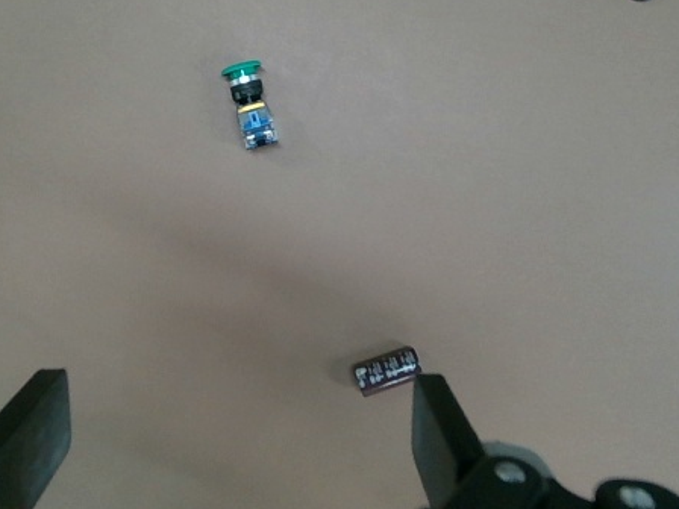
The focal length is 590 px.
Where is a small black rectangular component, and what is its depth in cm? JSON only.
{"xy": [394, 368], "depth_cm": 55.3}
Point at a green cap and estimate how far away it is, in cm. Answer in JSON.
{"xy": [246, 67], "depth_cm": 53.5}
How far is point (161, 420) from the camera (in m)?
0.583
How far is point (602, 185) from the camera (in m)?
0.560
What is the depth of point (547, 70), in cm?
55.4
